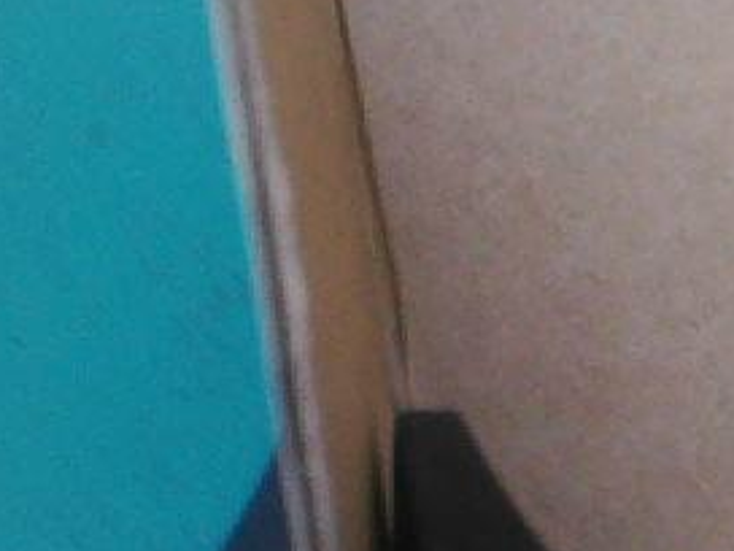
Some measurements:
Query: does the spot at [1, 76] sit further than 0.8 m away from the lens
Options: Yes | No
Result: No
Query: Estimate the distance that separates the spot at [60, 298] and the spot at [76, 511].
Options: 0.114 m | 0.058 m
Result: 0.058 m
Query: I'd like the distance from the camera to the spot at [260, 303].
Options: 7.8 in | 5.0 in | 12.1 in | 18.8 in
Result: 12.1 in
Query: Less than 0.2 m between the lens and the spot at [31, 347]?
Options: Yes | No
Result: No
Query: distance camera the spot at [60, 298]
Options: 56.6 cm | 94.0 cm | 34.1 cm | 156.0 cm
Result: 34.1 cm
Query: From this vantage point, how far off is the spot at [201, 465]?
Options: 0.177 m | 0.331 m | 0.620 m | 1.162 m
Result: 0.331 m
